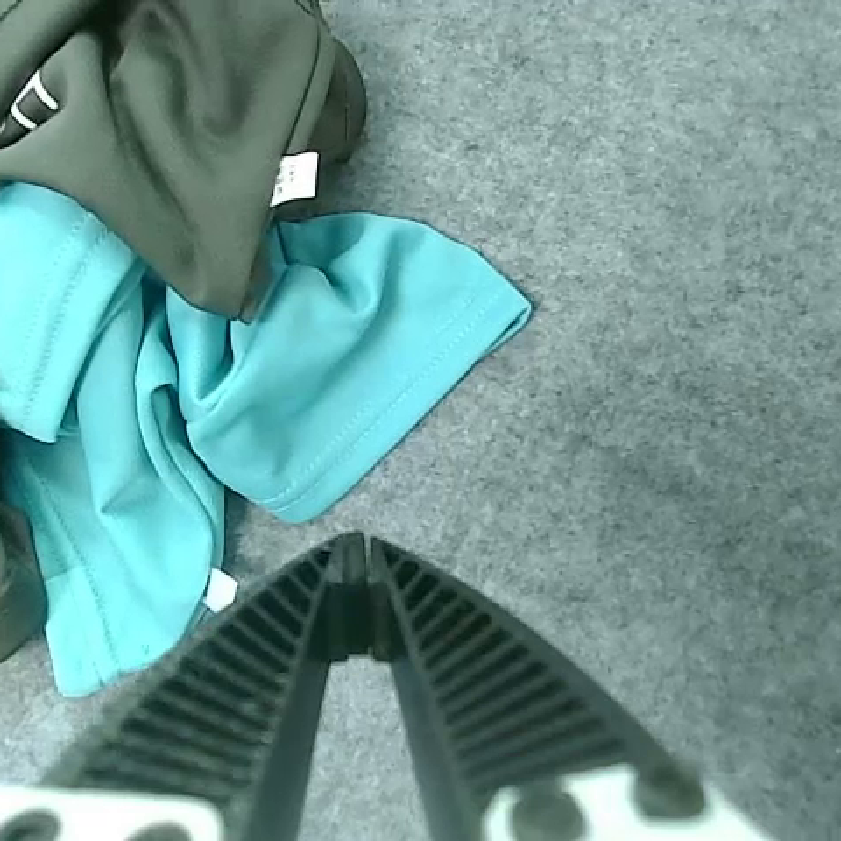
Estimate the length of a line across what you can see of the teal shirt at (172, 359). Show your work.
Actual size ~ 12.8 cm
Opposite edges: (17, 184), (311, 516)
Size in the image = sqrt((311 - 17)**2 + (516 - 184)**2) = 443 px
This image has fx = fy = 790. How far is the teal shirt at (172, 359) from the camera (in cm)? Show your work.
Depth = focal length * actual size / size in the image = 790 * 12.8 / 443 = 22.8 cm
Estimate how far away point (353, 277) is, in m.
0.25
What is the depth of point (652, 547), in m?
0.26
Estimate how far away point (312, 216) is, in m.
0.28
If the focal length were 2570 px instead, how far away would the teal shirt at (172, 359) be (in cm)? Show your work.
Depth = focal length * actual size / size in the image = 2570 * 12.8 / 443 = 74.3 cm
